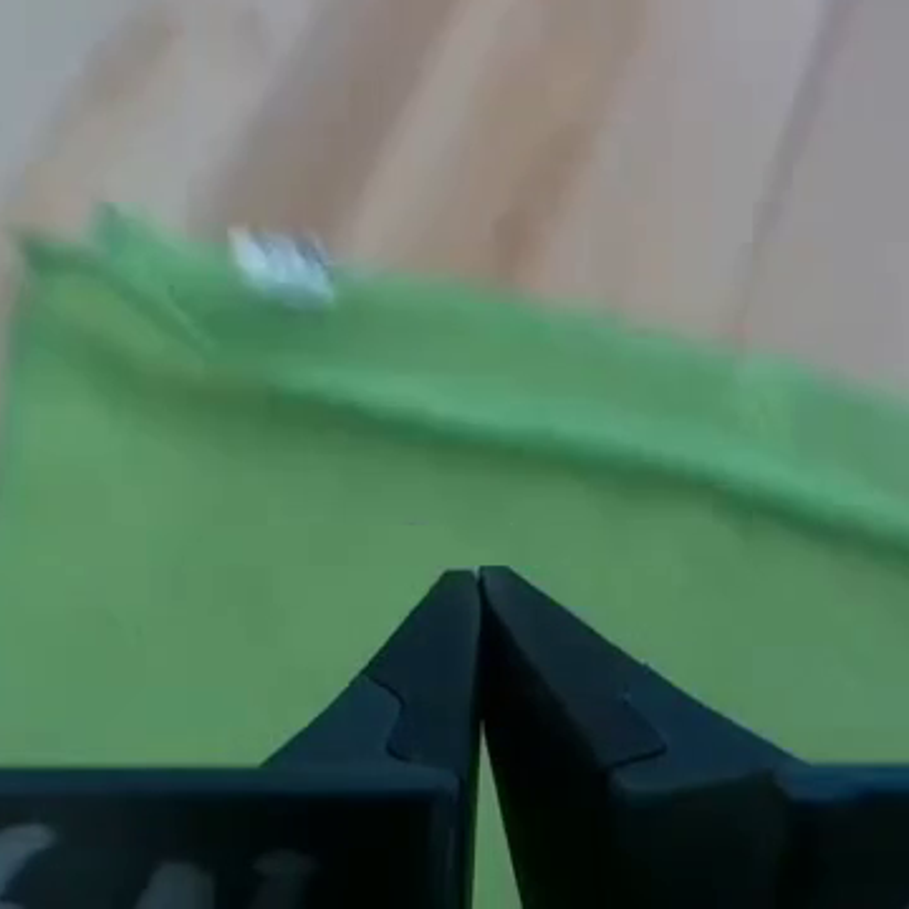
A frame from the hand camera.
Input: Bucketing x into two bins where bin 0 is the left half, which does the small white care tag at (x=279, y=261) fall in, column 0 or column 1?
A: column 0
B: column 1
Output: A
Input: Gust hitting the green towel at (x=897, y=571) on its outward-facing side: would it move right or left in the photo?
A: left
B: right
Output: A
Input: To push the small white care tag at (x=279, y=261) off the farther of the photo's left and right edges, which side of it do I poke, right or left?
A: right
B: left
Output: B
